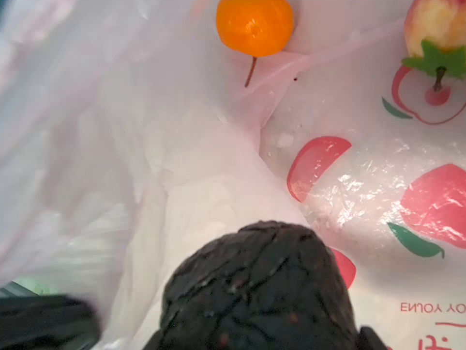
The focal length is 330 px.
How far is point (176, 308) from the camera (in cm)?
8.1
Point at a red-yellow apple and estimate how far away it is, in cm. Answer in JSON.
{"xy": [460, 10], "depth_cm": 17.7}
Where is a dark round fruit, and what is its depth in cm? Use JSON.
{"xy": [259, 296], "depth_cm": 7.7}
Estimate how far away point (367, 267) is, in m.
0.245
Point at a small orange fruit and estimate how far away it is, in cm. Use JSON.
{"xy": [254, 23], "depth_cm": 24.3}
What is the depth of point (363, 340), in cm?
8.5
